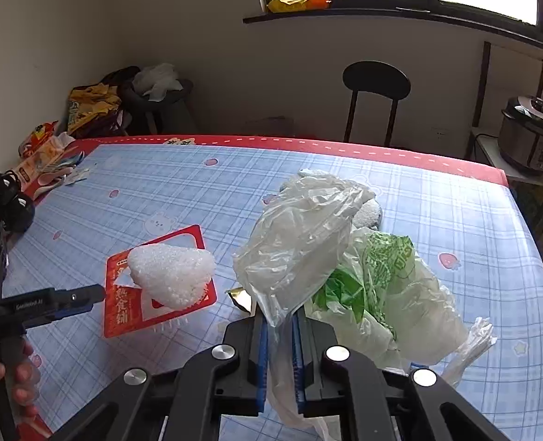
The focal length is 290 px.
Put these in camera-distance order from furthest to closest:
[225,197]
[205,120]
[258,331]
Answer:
[205,120] → [225,197] → [258,331]

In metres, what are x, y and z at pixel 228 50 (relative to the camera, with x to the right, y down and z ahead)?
(-0.200, -0.785, 1.145)

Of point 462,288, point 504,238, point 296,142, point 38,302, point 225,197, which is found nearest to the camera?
point 38,302

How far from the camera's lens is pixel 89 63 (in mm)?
1064

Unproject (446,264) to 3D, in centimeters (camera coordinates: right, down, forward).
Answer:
(21.6, 5.4, 30.3)

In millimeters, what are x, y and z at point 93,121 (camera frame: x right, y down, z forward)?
(-716, -399, 934)

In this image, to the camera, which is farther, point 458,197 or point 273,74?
point 273,74

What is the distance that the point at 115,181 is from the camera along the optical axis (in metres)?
0.59

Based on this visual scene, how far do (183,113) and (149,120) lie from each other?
0.18m

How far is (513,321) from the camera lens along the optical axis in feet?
0.72

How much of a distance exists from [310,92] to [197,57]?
57.3cm

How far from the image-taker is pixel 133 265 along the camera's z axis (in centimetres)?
26.7

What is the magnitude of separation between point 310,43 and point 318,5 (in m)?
0.18

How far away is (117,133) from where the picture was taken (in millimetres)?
999

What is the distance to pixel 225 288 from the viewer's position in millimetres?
342

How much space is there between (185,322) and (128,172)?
17.20 inches

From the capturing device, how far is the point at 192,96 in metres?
1.36

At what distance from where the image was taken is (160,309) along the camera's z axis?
279 mm

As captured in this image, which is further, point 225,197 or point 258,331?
point 225,197

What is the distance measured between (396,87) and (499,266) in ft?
2.31

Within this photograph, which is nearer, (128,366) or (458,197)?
(128,366)

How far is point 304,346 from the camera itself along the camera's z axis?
80 mm

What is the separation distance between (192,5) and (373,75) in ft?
2.92
